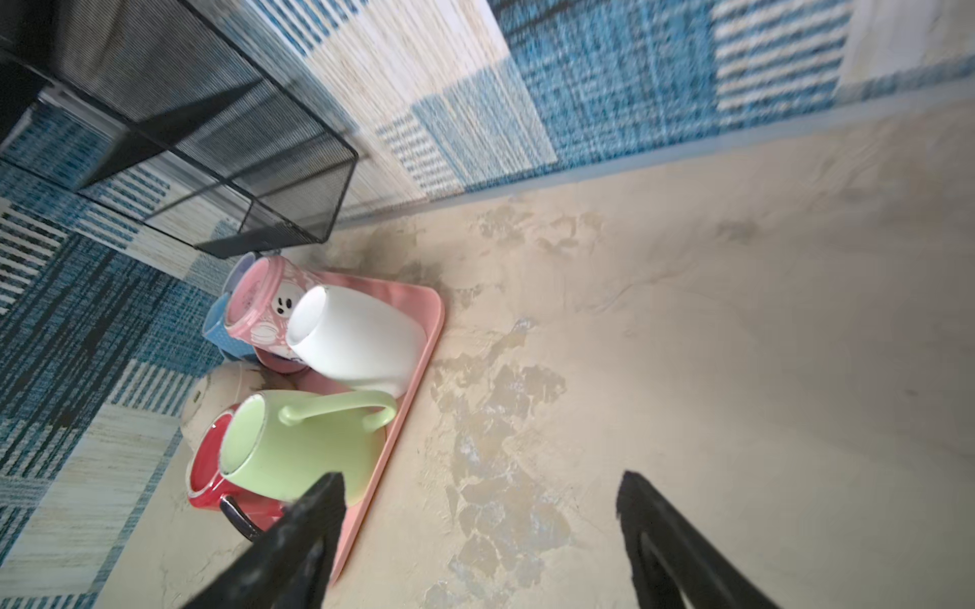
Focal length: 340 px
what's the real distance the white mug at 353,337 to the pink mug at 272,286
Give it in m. Roughly 0.11 m.
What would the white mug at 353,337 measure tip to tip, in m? My estimate is 0.11 m.
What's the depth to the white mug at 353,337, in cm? The depth is 28 cm.
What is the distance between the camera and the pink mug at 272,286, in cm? Its depth is about 32 cm.
